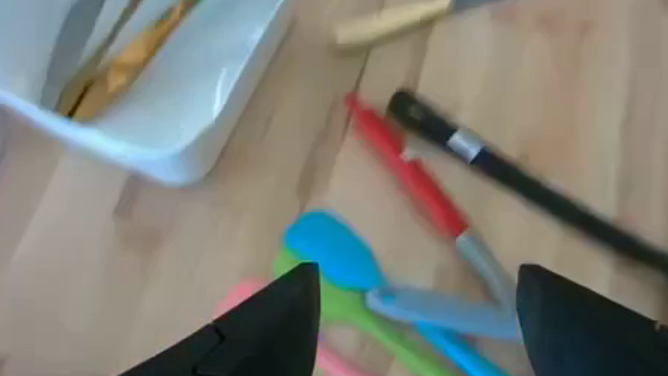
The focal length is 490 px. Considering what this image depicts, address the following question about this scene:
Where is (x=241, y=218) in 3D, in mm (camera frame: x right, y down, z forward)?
(-62, 21, 336)

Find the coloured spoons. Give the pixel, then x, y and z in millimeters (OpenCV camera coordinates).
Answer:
(334,248), at (1, 41, 329)

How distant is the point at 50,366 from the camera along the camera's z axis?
0.297 metres

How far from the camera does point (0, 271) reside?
310mm

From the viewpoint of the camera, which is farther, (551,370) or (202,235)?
(202,235)

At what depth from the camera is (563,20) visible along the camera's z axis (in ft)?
1.369

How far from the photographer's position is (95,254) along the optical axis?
0.319 meters

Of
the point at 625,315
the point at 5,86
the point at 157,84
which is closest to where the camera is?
the point at 625,315

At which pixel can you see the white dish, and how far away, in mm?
(191, 113), 350 mm

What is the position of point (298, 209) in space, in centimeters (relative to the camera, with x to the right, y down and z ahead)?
(-2.4, 1.5, 34.1)

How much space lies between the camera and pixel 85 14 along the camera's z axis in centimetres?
32.8

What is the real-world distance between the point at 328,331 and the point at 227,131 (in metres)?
0.150

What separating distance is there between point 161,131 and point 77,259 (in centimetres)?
9.7

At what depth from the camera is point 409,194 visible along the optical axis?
0.353m

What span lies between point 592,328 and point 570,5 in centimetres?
43.5

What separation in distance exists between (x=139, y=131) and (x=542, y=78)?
315mm

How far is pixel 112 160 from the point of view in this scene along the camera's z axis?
336mm

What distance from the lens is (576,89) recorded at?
15.61 inches

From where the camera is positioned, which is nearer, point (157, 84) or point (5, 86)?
point (5, 86)
